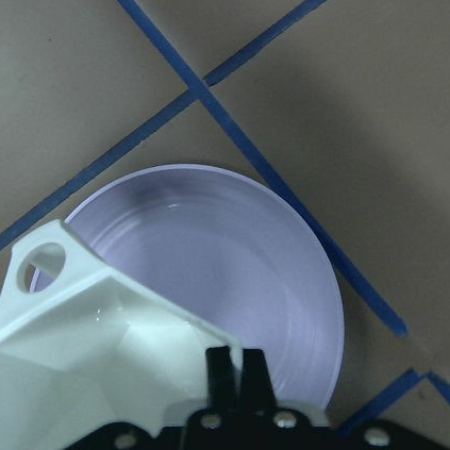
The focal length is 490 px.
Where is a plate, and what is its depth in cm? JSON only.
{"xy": [230, 259], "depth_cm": 33.2}
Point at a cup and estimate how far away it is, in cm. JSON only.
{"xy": [93, 354], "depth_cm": 19.9}
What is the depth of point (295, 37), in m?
0.358
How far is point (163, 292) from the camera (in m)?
0.332
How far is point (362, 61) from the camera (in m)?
0.352
